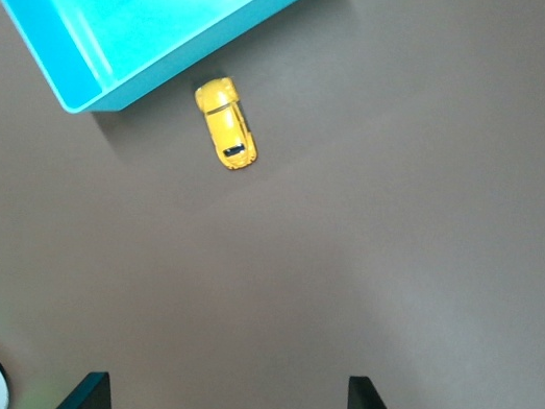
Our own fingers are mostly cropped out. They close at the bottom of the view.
Relative to the jaws, the side-to-side position of the yellow beetle car is 4 centimetres left.
Viewed through the wrist-mounted camera, the yellow beetle car is displaced vertically from the gripper's boresight by 21 centimetres up.
The approach-axis offset between the TCP and the yellow beetle car is 32 centimetres.
